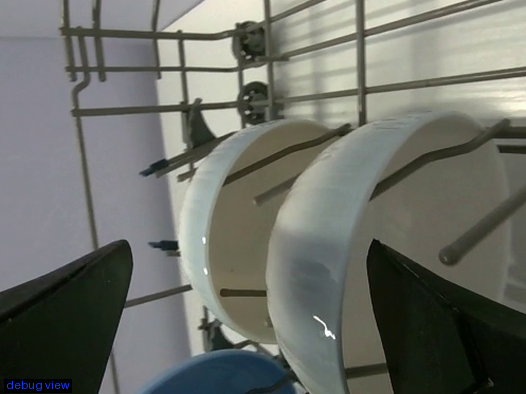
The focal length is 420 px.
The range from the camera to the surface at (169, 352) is seventy-one centimetres.
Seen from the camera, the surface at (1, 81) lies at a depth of fifty-five centimetres.
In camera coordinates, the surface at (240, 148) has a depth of twenty centimetres.
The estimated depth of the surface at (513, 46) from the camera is seventeen centimetres.
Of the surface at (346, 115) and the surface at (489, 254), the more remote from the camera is the surface at (346, 115).
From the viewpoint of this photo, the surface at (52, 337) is ten centimetres away.
